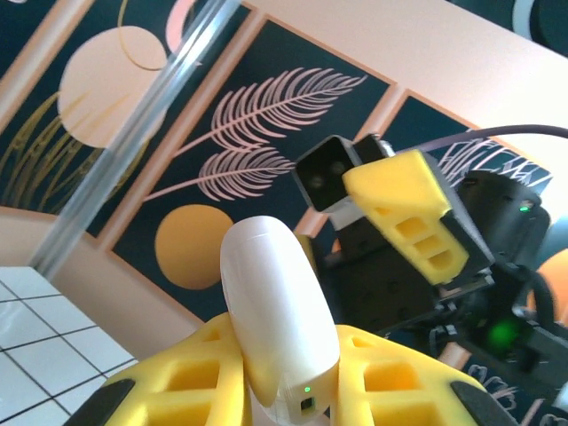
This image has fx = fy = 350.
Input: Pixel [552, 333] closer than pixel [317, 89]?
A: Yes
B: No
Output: A
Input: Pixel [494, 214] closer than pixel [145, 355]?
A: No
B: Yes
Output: B
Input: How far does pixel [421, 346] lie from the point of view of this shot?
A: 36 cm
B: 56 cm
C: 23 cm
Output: C
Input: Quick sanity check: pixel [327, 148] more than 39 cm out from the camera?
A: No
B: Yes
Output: A
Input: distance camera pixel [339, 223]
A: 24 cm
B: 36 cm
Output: A
